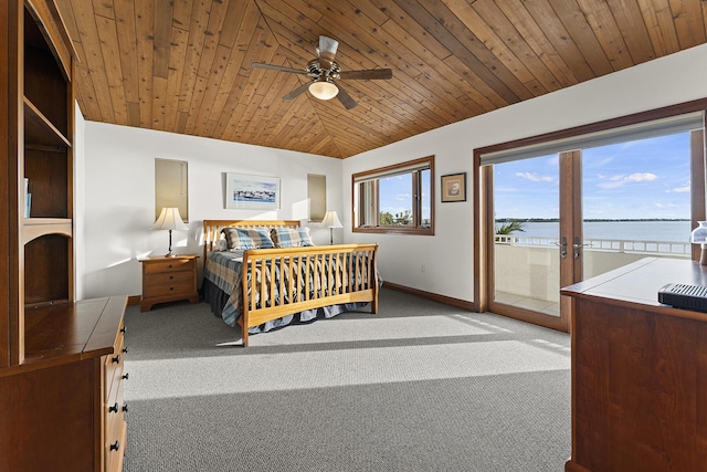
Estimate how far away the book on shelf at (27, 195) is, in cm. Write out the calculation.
Edge pixels: (27, 177), (27, 218)
True span ≈ 18.8 cm
Span in pixels = 218 - 177 = 41 px
Focal length ≈ 310 px
Depth = focal length · true span / span in pixels = 310 · 18.8 / 41 = 142.1 cm
